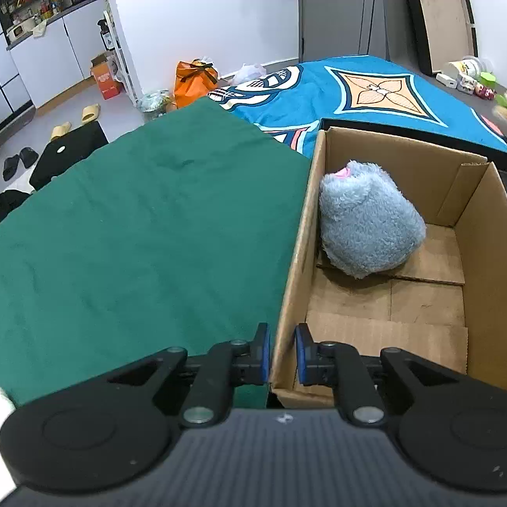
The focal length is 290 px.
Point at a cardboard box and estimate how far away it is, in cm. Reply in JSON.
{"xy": [495, 250], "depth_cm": 17.5}
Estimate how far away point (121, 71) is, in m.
1.122
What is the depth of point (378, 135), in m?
0.204
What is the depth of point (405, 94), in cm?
40.7
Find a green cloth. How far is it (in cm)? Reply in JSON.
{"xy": [131, 233], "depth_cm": 28.6}
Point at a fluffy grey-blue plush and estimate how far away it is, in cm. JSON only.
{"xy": [369, 226], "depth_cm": 18.9}
